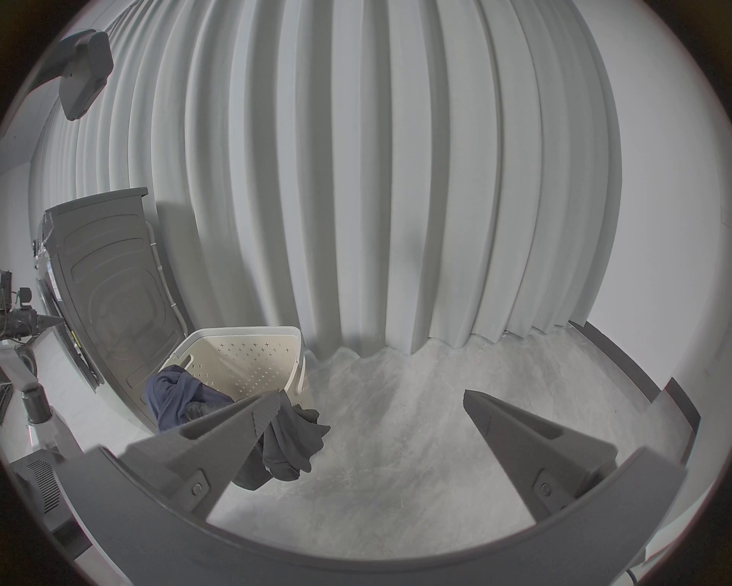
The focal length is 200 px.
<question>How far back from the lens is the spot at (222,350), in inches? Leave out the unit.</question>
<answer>21.2</answer>
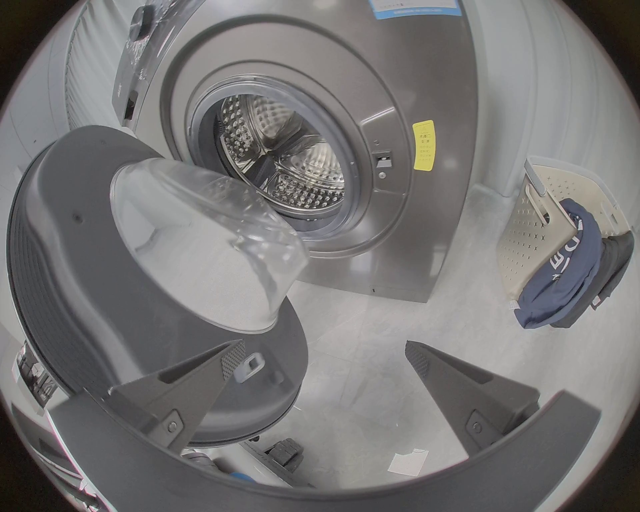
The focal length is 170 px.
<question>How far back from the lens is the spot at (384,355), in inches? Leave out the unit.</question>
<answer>17.7</answer>
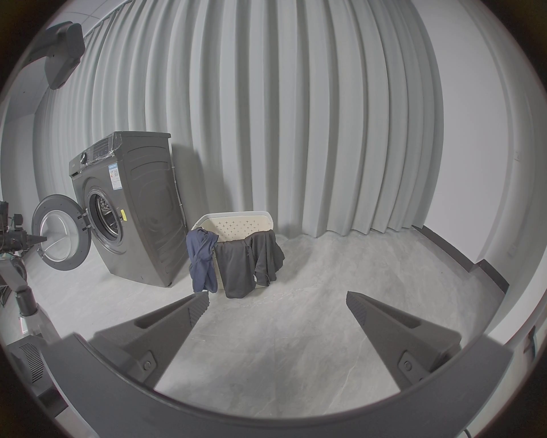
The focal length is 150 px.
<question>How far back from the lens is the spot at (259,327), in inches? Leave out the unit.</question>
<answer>21.9</answer>
